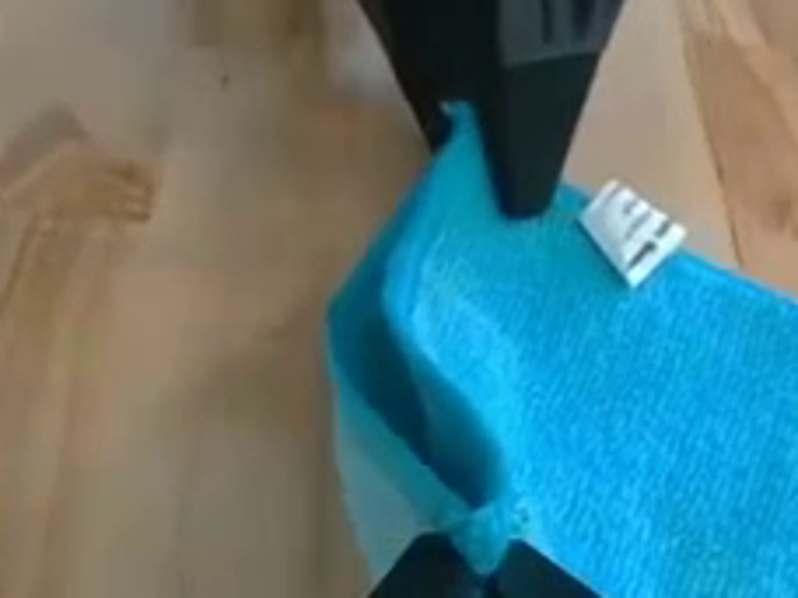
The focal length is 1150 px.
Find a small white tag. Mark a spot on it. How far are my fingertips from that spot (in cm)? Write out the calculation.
Where the fingertips would meet: pixel (496, 591), depth ≈ 10.9 cm
Small white tag: pixel (628, 236), depth ≈ 25.5 cm
Forward = object depth - fingertip depth = 25.5 - 10.9 = 14.6 cm
Right of the fingertips ≈ 4.4 cm
Down from the fingertips ≈ -5.4 cm
Distance = √(forward² + right² + down²) = √(14.6² + 4.4² + (-5.4)²) = 16.2 cm
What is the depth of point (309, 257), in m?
0.247
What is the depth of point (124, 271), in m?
0.235
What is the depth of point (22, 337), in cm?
22.2
